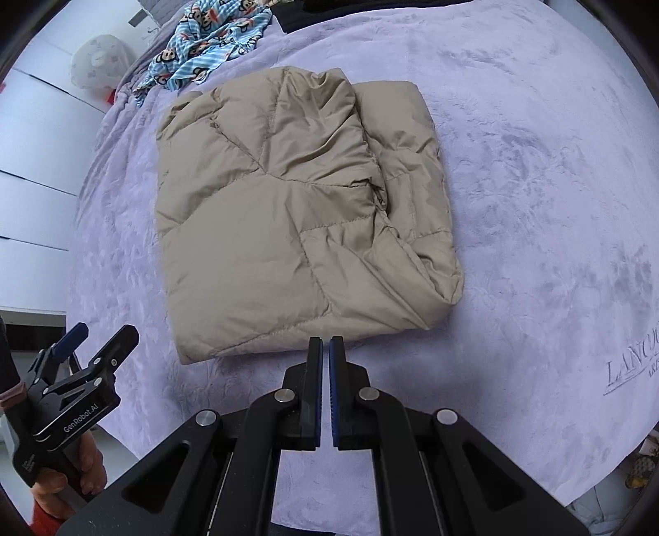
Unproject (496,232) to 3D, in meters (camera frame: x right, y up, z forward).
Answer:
(0.167, 0.047, 0.200)

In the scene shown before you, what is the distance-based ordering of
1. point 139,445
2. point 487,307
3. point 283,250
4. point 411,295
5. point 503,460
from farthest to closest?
point 139,445 → point 487,307 → point 283,250 → point 411,295 → point 503,460

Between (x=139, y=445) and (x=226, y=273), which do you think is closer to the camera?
(x=226, y=273)

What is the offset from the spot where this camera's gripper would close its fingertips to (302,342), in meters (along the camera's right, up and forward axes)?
(-0.015, -0.003, 0.027)

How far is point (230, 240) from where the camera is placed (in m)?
0.169

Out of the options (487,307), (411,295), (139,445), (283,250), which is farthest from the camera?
(139,445)

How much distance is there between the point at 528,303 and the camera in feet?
0.588

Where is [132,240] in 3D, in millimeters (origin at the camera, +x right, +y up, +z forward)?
(-370, 76, 378)

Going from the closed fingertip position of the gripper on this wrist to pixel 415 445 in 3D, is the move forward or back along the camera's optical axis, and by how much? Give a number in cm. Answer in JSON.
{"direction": "back", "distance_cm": 7.7}

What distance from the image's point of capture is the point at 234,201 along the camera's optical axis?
177 mm

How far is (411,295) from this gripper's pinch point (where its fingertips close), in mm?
55

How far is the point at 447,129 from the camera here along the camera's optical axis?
0.224 meters

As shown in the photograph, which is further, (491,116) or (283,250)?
(491,116)

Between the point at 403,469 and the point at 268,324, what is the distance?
0.399ft

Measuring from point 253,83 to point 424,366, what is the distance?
0.308 meters

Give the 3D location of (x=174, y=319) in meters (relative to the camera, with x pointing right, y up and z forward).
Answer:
(-0.129, -0.034, 0.188)

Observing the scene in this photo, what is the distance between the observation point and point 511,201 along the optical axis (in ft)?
0.642

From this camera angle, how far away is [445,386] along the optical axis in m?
0.194

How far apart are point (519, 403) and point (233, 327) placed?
0.257 metres

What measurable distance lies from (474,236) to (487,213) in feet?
0.101

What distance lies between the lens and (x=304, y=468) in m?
0.203

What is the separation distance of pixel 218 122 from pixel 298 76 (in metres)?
0.086

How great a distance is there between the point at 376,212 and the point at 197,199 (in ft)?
0.491

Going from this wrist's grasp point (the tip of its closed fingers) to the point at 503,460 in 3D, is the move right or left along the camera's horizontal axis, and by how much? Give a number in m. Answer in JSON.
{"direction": "right", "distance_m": 0.046}

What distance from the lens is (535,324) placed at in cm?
17.3

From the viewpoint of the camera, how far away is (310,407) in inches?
2.84
